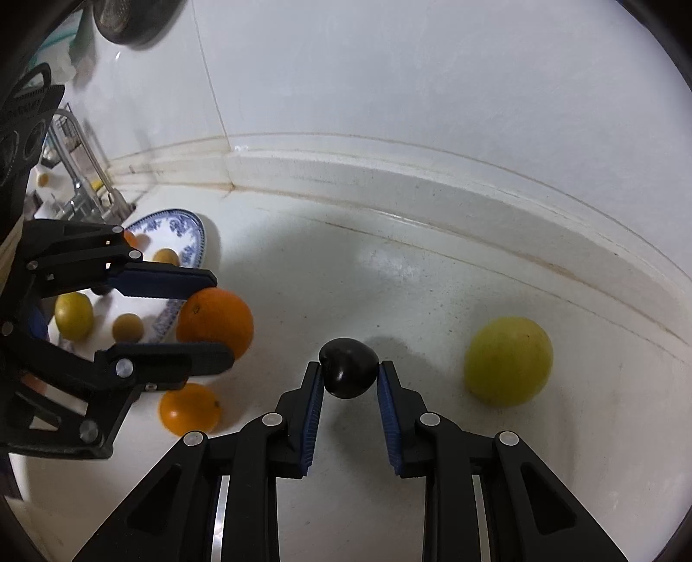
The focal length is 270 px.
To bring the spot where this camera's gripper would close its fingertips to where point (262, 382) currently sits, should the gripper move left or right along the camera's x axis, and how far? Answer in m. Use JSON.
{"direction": "left", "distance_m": 0.051}

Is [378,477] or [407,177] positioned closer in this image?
[378,477]

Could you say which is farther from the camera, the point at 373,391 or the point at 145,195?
the point at 145,195

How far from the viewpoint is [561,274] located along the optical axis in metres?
0.170

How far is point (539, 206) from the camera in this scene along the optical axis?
0.150m

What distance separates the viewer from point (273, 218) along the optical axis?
0.755ft

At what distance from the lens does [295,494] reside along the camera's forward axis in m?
0.108

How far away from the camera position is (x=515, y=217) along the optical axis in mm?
162

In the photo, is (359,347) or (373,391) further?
(373,391)

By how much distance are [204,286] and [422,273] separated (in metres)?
0.139

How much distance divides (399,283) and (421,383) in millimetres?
70

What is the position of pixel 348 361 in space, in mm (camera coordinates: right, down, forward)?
(0, 27, 110)

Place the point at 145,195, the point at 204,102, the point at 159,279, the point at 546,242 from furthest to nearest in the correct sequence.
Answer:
1. the point at 145,195
2. the point at 204,102
3. the point at 546,242
4. the point at 159,279

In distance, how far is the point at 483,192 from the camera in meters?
0.164

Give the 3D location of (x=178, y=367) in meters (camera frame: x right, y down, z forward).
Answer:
(-0.066, 0.027, 0.086)

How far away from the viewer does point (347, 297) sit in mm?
175

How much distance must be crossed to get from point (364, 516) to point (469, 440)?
76 mm

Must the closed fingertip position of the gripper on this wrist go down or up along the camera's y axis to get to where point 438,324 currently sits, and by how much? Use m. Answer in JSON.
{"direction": "up", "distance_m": 0.020}

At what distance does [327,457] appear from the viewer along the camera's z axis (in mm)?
119

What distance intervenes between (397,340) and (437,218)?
10.6 cm

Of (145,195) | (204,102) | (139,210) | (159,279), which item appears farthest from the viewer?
(145,195)

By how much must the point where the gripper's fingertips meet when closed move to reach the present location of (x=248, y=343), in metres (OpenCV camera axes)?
(-0.051, -0.014, -0.005)

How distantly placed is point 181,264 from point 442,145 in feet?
0.743

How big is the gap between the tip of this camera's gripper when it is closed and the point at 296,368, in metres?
0.037

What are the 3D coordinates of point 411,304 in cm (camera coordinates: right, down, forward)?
(4.0, 0.4, 16.8)

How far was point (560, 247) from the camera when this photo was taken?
156mm

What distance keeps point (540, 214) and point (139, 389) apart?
248mm
